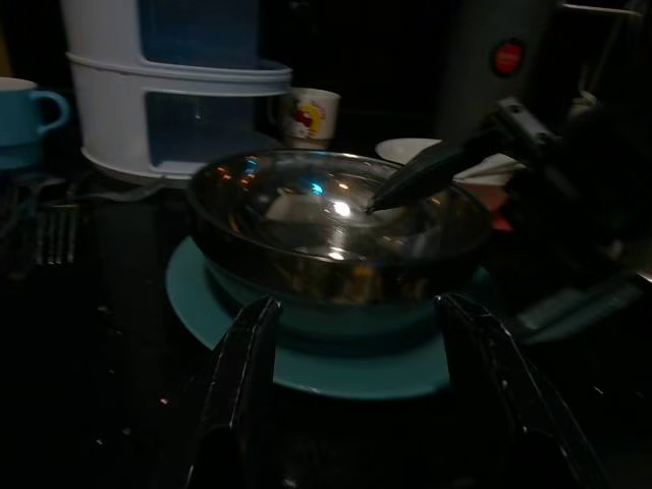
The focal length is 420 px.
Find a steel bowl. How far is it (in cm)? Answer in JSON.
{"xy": [283, 229], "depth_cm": 25.1}
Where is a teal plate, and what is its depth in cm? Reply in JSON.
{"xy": [198, 308], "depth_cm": 22.9}
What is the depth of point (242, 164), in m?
0.26
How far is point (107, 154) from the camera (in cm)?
40.5
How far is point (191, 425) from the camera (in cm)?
6.6
